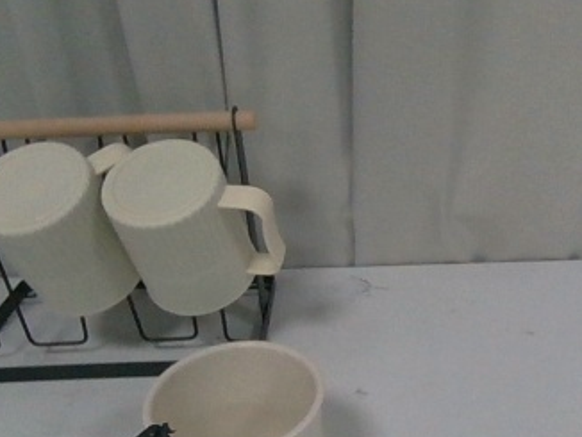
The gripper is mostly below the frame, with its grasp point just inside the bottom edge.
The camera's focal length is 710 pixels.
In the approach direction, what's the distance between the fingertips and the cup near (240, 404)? 0.260 m from the fingertips.
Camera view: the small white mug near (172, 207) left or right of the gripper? Left, judging by the image.
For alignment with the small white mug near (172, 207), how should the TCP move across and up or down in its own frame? It's 0.132 m left and 0.112 m down.
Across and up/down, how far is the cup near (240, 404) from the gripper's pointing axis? You'd move 0.093 m left and 0.221 m down.
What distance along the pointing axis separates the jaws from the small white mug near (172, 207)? Approximately 0.312 m.
